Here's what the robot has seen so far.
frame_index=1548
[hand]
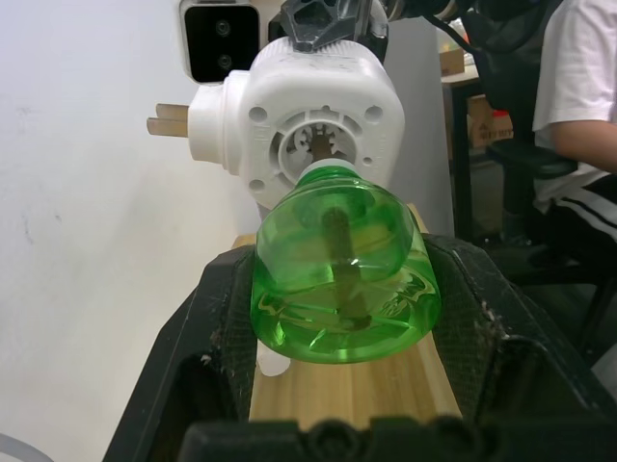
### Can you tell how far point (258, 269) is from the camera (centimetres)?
9.1

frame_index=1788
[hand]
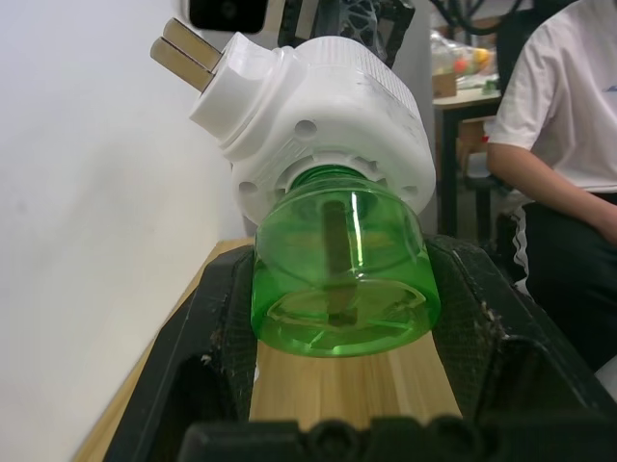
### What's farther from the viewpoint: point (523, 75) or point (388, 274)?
point (523, 75)

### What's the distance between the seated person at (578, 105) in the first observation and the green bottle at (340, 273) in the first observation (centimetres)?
98.3

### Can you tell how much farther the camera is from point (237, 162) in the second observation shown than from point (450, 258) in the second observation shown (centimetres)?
2.6

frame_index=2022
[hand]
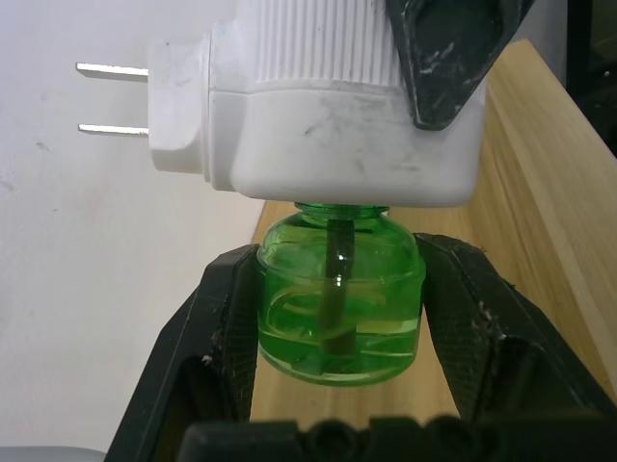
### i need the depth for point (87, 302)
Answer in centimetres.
28.4

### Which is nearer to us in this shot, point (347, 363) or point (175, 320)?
point (175, 320)

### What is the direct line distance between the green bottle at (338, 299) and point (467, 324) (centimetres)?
2.7

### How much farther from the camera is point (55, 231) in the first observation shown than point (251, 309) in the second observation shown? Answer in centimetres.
20.1

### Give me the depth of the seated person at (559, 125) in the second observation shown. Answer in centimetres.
89.0

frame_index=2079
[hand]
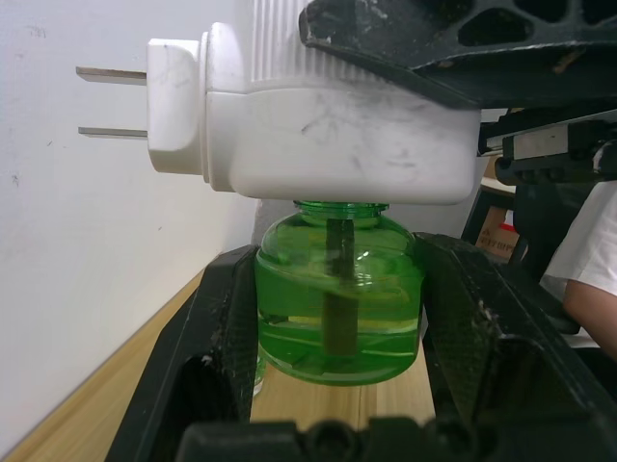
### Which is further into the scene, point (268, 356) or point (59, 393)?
point (59, 393)

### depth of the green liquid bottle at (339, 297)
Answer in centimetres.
8.0

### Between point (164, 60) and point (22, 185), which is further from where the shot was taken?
point (22, 185)

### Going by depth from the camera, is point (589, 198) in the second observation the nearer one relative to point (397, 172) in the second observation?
No.

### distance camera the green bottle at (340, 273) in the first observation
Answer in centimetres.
8.2

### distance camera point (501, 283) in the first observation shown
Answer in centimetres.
7.3

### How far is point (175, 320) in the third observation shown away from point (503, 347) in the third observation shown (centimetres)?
5.7

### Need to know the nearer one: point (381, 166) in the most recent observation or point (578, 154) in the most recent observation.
point (381, 166) in the most recent observation

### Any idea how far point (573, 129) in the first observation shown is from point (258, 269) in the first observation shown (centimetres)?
97.7

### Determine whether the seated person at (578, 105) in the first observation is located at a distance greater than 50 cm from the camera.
Yes.

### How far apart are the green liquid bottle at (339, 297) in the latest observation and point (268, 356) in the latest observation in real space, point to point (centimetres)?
2.7

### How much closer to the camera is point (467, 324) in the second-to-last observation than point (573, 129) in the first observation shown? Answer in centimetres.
76.0

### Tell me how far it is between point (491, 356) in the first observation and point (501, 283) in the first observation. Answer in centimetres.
1.6

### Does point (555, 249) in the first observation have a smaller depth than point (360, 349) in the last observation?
No.

